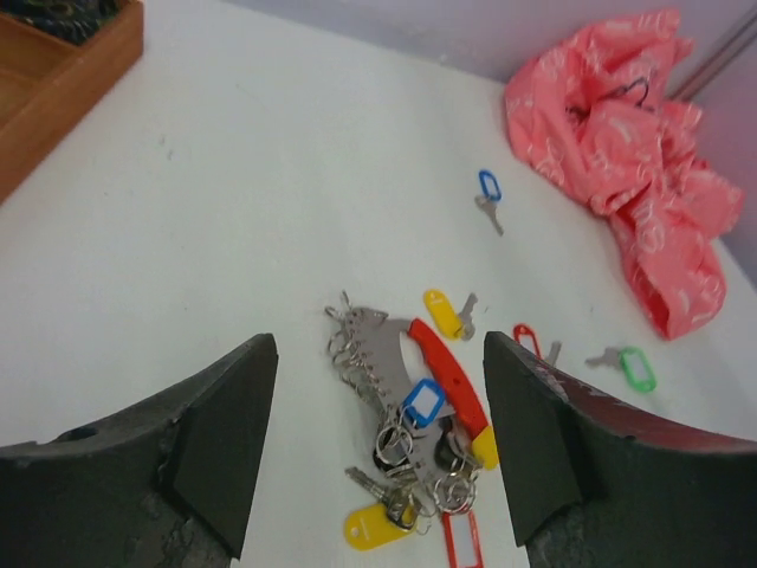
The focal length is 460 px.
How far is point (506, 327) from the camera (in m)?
0.41
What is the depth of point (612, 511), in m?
0.07
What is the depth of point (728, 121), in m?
0.75
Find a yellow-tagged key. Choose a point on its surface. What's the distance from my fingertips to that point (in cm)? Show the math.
Where the fingertips would meet: at (378, 342), depth: about 14.9 cm
Yellow-tagged key: at (451, 326), depth: about 38.2 cm
Ahead = object depth - fingertip depth = 38.2 - 14.9 = 23.3 cm
Right of the fingertips: about 5.6 cm
Down from the fingertips: about 1.6 cm
Total distance = sqrt(ahead^2 + right^2 + down^2) = sqrt(23.3^2 + 5.6^2 + 1.6^2) = 24.0 cm
